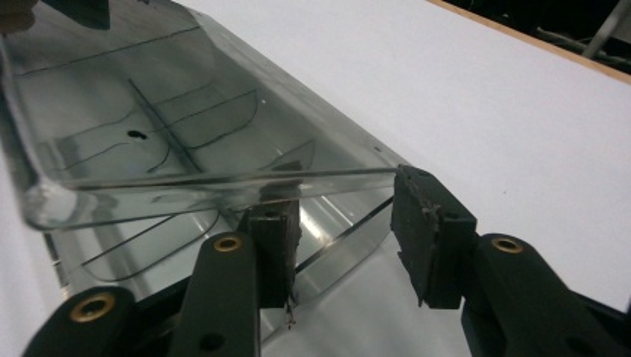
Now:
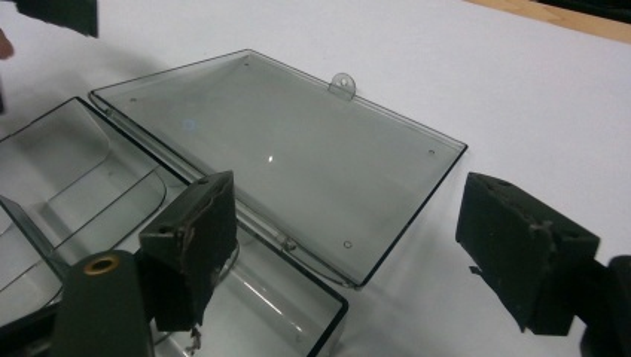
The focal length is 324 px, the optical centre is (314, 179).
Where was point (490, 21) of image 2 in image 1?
[541, 59]
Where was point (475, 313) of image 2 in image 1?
hidden
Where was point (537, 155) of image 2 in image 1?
[567, 160]
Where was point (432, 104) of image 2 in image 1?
[481, 106]
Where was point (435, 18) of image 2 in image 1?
[493, 47]
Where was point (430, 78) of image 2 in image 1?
[482, 88]
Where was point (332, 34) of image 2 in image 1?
[402, 42]
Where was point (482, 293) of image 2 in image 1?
hidden
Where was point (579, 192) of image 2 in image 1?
[600, 192]
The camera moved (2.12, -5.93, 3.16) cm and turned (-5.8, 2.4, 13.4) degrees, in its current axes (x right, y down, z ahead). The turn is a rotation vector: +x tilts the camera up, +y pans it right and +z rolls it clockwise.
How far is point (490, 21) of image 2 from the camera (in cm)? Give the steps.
Same point in image 1: (541, 59)
Lens distortion: small
Without the rotation = (541, 59) rotated by (5.8, -2.4, -13.4) degrees = (494, -26)
Shift in y = -26 − 21 = -47 px
Pixels from centre = -26 − 179 = -205 px
Depth = (focal length × move down − pixels from centre × move ahead) / shift = (324 × (-5.93) − (-205) × 3.16) / (-47) = (-1921.32 − (-647.8)) / (-47) = -1273.52 / (-47) = 27.1 cm
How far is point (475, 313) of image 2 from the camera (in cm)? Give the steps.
Same point in image 1: hidden, so can't triangulate
Estimated depth ≈ 14.1 cm
